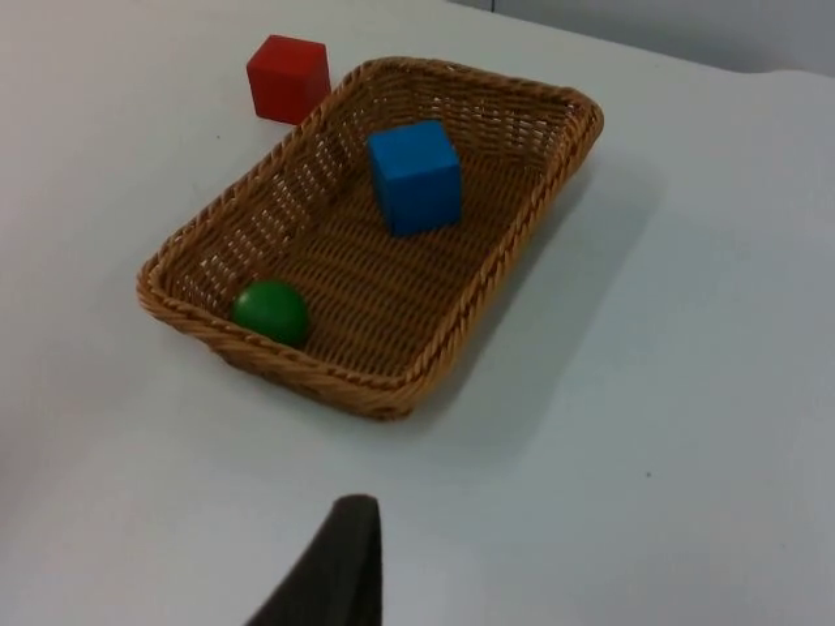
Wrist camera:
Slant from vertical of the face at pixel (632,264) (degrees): 90
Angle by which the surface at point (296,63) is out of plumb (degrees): 89
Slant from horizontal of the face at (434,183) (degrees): 89
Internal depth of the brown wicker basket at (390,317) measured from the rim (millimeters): 52
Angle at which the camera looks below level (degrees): 48
